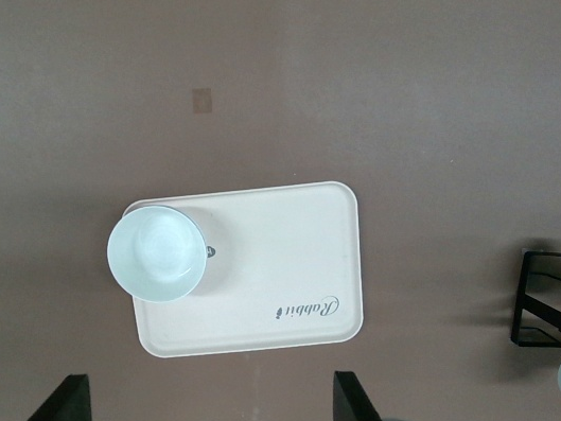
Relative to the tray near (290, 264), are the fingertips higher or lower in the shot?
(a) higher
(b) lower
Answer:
b
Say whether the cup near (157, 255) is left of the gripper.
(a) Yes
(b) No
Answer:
a
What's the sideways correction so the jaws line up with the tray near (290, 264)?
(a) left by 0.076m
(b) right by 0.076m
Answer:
b
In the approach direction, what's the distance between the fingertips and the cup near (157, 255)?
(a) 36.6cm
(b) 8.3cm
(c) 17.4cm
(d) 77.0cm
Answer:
a
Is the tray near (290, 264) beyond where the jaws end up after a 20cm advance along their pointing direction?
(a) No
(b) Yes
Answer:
b
